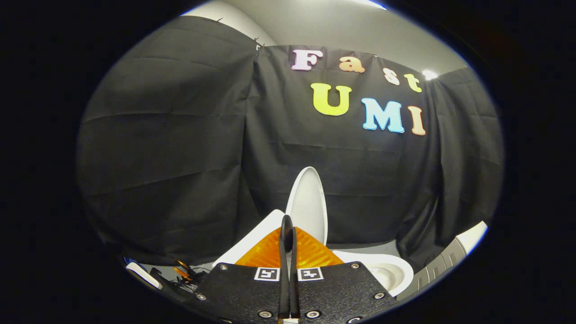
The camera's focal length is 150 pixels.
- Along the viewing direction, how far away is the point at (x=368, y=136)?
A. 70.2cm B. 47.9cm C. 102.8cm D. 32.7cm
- C
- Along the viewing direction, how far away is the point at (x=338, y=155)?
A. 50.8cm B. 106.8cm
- B
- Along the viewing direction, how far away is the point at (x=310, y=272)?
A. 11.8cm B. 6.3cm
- B
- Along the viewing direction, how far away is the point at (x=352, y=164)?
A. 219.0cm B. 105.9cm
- B
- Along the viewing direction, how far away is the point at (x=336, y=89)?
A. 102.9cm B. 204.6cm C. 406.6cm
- A
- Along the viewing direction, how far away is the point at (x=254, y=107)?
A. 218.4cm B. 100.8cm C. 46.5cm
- B
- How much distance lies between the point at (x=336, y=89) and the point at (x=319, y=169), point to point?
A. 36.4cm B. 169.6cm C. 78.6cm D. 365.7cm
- C
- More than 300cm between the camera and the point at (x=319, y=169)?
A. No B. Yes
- A
